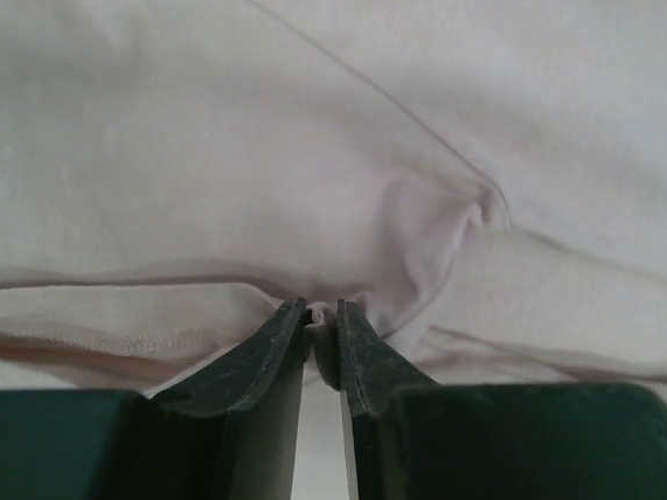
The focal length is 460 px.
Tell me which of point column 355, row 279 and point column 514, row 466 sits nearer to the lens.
Point column 514, row 466

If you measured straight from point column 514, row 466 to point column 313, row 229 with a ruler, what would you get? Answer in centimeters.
13.3 centimeters

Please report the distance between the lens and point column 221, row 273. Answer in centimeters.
16.5 centimeters

